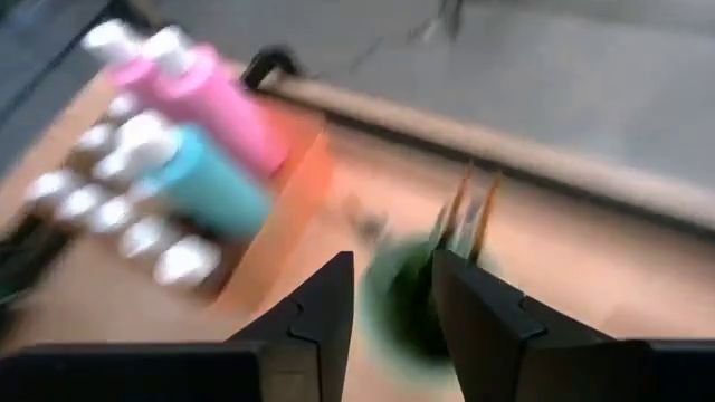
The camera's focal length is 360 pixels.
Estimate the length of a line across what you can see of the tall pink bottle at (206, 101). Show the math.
Real size ≈ 15.6 cm
Edge pixels: (156, 35), (262, 176)
Size in the image = √((262 - 156)² + (176 - 35)²) = 176 px
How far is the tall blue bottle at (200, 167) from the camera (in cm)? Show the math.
Real size ≈ 5.2 cm
Edge pixels: (169, 201), (219, 148)
Size in the image = √((219 - 169)² + (201 - 148)²) = 73 px
Distance from the camera = focal length · real size / size in the image = 360 · 5.2 / 73 = 25.6 cm
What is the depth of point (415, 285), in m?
0.220
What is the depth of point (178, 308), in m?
0.346
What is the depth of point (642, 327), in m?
0.255
